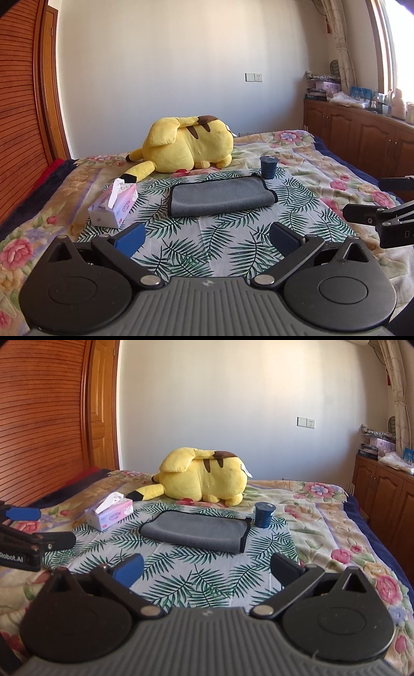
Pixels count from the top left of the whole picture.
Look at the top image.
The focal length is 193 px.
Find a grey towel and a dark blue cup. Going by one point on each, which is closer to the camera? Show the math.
Grey towel: at (220, 198), depth ≈ 53.1 cm
Dark blue cup: at (269, 168), depth ≈ 62.8 cm
Depths: 53.1 < 62.8
Closer to the camera: grey towel
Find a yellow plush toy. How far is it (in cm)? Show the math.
Pixel: (187, 148)
Edges: (173, 116), (181, 169)
Size in the image = √((181 − 173)² + (169 − 116)²) = 54 px
True size ≈ 21.9 cm
Depth = focal length × true size / size in the image = 193 × 21.9 / 54 = 78.3 cm
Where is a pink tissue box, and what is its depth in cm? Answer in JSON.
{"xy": [116, 206], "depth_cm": 43.9}
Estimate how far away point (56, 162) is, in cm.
73.7
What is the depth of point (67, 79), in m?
1.31
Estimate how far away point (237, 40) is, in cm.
143.5
